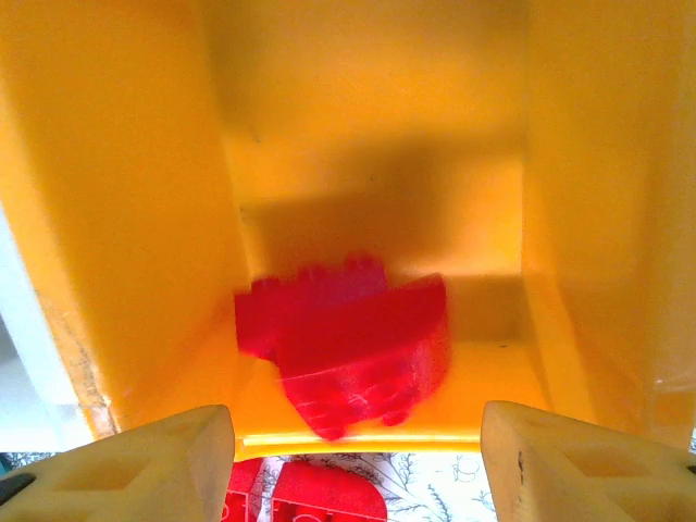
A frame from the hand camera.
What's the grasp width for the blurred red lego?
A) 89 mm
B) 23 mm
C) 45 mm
C
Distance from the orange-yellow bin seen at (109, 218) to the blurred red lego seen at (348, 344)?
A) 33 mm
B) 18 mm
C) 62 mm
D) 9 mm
C
